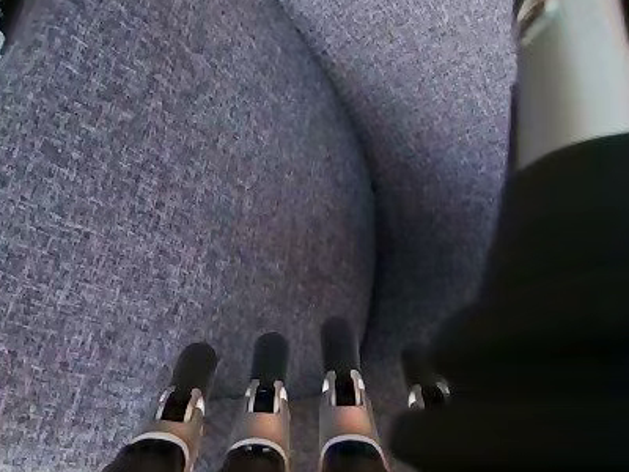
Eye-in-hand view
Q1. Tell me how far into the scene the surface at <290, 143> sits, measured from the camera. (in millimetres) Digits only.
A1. 603

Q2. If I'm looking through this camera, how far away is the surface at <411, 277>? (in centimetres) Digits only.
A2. 79.4

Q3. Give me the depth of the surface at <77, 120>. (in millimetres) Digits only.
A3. 371

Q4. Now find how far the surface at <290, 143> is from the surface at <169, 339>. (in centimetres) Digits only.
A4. 28.9

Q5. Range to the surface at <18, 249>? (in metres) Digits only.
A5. 0.331

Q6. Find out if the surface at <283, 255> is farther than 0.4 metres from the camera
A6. yep

